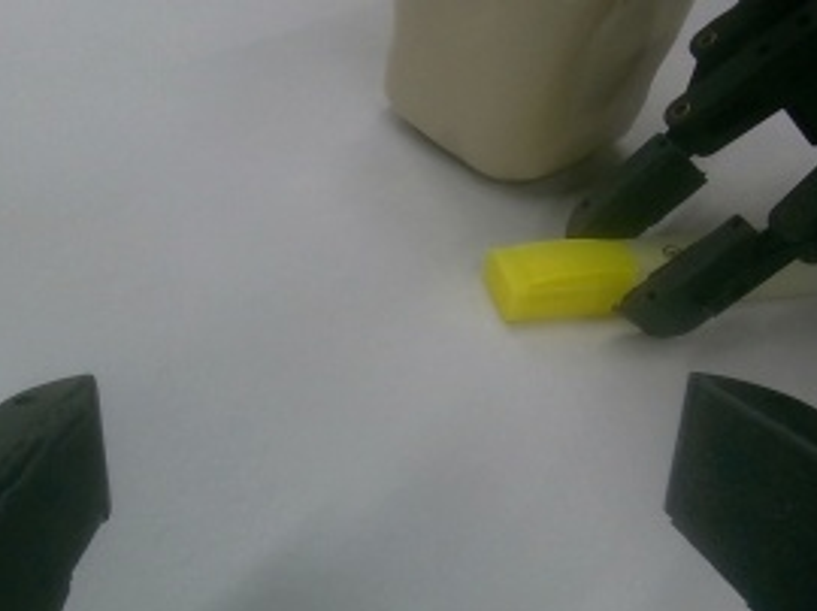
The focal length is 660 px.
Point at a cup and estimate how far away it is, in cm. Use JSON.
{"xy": [531, 77], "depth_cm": 20.3}
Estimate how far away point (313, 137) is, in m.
0.252
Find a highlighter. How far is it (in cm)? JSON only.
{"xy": [558, 279], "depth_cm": 18.9}
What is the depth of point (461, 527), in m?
0.150
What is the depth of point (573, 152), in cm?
23.2
